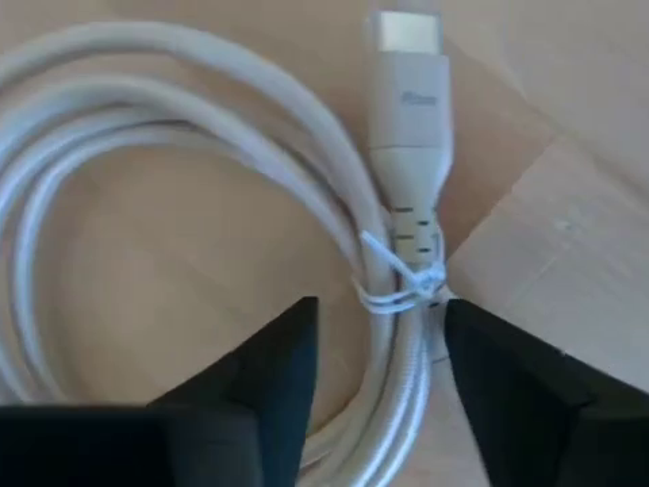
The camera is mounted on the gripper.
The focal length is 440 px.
<question>What distance separates pixel 369,209 from the camera? I need it in centimeters.</question>
<answer>9.1 cm.</answer>
<question>Calculate the distance from pixel 575,89 to pixel 369,209. I need it in centimeters.</question>
<answer>5.5 cm.</answer>
<question>How far back from the lens is pixel 43,158? I need it in centimeters.</question>
<answer>11.3 cm.</answer>
<question>Camera-to-pixel 575,89 range? I need it in centimeters.</question>
<answer>9.6 cm.</answer>
<question>Depth of pixel 565,410 from the viewer? I need it in centimeters.</question>
<answer>5.9 cm.</answer>
<question>Between pixel 211,344 and pixel 233,121, which is nearer the lens?</question>
<answer>Pixel 233,121.</answer>
